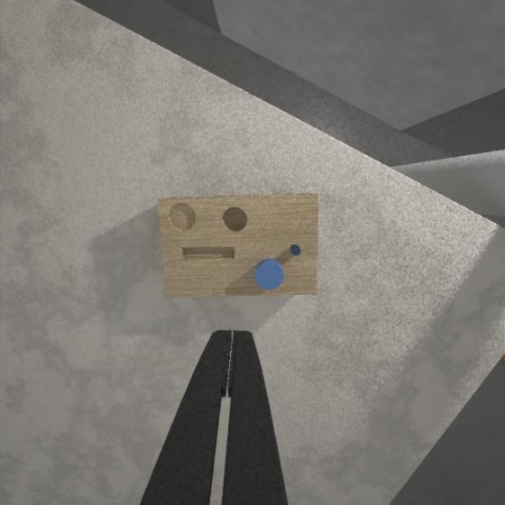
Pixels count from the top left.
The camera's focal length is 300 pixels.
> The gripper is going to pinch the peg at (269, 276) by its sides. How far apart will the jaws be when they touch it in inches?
1.2
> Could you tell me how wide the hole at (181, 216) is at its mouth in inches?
1.2
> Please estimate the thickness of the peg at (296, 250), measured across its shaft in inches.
0.4
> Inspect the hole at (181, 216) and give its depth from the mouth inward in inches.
0.2
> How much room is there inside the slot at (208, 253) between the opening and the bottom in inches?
0.3
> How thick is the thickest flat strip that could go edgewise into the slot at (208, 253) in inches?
0.5
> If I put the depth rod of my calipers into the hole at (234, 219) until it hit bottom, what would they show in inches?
0.5
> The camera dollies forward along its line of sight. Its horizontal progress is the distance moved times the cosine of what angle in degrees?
77
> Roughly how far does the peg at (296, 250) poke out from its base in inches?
0.4
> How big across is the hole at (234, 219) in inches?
1.1
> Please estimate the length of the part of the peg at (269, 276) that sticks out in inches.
0.7
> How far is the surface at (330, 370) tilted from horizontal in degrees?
0
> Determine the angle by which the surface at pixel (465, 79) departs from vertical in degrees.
0
